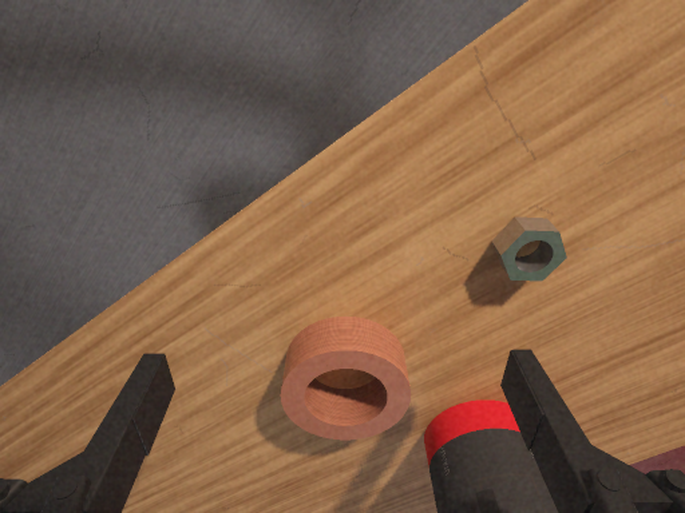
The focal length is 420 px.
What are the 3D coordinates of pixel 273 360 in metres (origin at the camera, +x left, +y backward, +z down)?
(0.029, -0.178, 0.043)

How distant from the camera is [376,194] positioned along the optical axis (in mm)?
140

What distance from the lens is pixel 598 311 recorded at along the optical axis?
166 millimetres

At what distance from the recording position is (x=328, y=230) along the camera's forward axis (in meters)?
0.147

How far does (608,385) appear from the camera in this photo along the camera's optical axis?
0.187m

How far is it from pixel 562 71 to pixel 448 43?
1.34 inches

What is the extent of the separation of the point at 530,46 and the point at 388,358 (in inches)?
4.25

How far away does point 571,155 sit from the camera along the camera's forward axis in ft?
0.438

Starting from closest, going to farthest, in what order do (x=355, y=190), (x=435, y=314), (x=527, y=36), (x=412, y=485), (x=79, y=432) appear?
(x=527, y=36) < (x=355, y=190) < (x=435, y=314) < (x=79, y=432) < (x=412, y=485)

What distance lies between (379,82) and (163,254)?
0.310 feet

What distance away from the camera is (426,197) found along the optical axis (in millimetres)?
141

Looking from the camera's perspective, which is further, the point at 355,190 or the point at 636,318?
the point at 636,318

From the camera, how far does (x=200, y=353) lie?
17.6cm

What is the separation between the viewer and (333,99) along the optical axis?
125 millimetres

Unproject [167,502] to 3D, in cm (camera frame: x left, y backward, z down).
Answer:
(9.6, -23.3, 13.5)

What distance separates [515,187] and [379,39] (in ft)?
0.209

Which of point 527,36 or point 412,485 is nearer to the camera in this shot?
point 527,36
